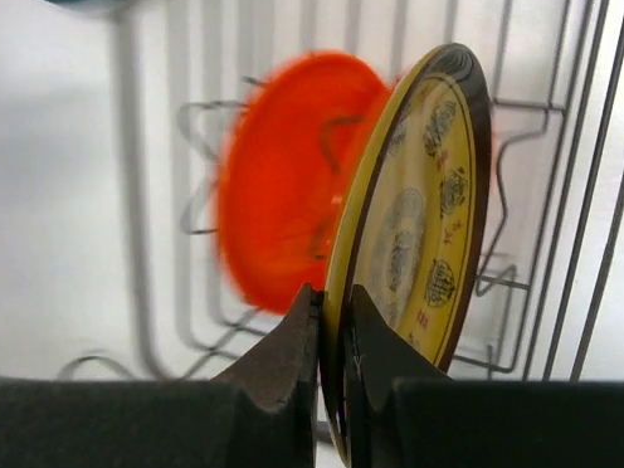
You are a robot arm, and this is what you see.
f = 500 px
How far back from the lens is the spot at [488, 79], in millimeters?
296 mm
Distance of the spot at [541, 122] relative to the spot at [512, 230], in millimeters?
71 mm
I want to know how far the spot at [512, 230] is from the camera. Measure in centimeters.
31.6 cm
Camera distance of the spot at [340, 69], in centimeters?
24.3 cm
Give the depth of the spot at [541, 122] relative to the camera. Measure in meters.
0.291 m
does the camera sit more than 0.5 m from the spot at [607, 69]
no
